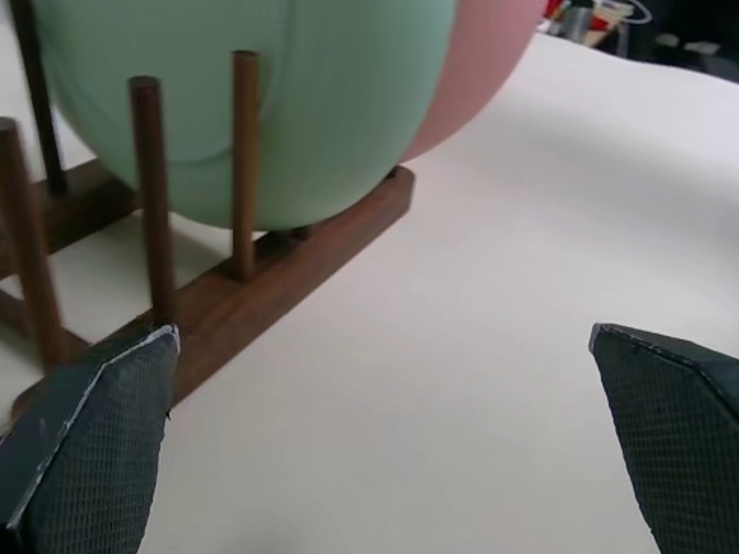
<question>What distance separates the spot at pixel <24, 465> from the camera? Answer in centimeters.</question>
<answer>5.9 cm.</answer>
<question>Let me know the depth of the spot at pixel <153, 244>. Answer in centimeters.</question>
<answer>I'd say 16.3 cm.</answer>
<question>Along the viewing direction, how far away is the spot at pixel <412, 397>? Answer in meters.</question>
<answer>Around 0.198 m.</answer>
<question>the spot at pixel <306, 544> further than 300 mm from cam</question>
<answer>No.</answer>
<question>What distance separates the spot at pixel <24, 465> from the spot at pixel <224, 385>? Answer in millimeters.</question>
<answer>I'd say 134 mm.</answer>
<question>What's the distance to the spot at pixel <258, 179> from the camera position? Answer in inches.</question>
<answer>I'd estimate 7.8 in.</answer>
